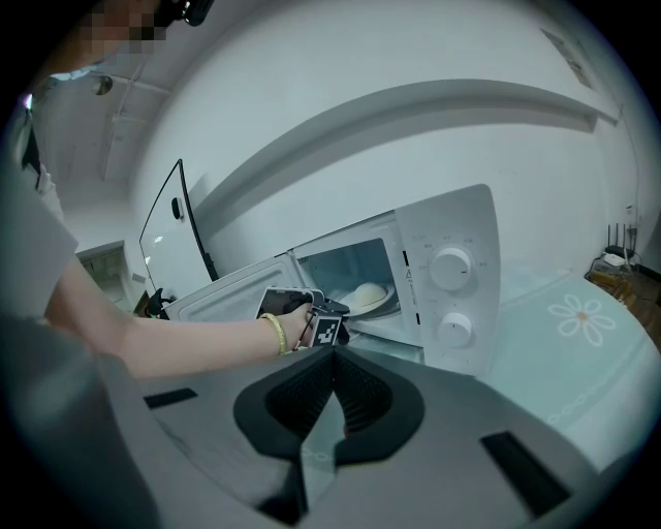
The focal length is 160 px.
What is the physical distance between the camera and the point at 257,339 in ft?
0.573

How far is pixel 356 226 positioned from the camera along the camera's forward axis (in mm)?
246

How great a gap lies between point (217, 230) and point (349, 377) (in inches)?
48.35

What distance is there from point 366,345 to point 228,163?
0.975m

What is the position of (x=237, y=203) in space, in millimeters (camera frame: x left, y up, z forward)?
(588, 389, 841)

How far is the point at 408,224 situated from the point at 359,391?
0.503 feet

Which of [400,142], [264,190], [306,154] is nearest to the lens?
[400,142]

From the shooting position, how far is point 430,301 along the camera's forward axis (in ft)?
0.552

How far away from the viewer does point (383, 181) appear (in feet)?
2.051

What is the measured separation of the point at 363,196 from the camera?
0.667 metres

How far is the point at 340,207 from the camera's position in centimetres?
70.7

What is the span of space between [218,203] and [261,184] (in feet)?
1.221

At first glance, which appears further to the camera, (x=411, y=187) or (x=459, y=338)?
(x=411, y=187)

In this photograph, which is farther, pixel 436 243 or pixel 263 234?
pixel 263 234

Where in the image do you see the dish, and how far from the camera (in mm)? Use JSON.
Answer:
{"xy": [355, 309], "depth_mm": 378}

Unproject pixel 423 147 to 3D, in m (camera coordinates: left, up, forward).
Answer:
(-0.406, 0.525, 0.533)

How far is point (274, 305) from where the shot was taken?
10.59 inches

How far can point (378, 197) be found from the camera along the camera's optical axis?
65.1cm
